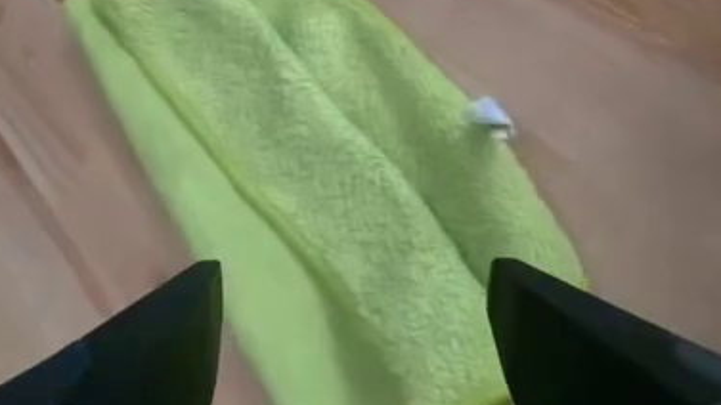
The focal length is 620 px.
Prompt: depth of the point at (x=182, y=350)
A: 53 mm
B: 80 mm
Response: B: 80 mm

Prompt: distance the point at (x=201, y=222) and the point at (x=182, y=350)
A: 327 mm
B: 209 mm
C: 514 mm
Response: B: 209 mm

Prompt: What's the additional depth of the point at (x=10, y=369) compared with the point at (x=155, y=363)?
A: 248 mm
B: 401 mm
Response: A: 248 mm

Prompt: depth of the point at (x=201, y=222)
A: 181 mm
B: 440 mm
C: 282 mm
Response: C: 282 mm

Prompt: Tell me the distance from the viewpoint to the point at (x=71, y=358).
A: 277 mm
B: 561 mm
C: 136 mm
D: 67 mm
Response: D: 67 mm

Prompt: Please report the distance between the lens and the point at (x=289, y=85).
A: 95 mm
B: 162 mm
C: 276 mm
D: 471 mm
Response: C: 276 mm

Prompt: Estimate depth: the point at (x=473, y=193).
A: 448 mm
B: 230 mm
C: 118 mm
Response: B: 230 mm

